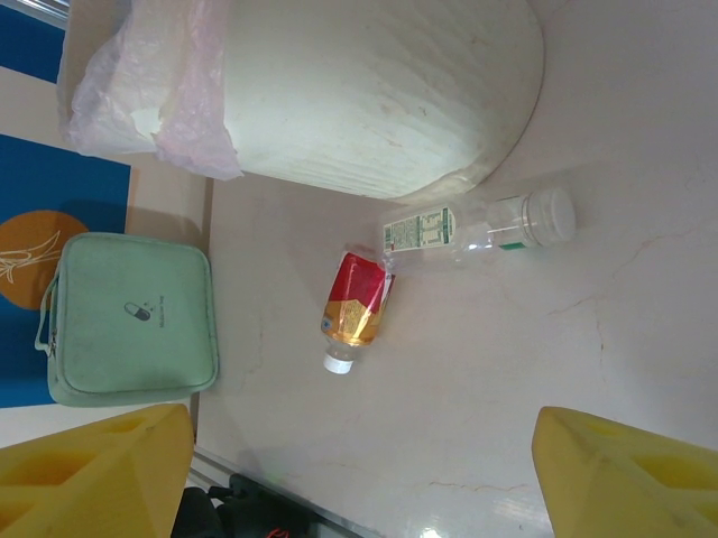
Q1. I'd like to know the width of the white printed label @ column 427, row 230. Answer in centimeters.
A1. roughly 2.8 cm

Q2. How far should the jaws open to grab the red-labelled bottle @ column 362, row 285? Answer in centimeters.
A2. roughly 5.6 cm

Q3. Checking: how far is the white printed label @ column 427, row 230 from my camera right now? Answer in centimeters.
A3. roughly 36.0 cm

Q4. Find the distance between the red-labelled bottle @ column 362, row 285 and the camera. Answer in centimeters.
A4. roughly 41.5 cm

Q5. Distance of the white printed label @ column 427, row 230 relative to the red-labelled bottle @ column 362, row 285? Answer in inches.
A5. roughly 3.5 in

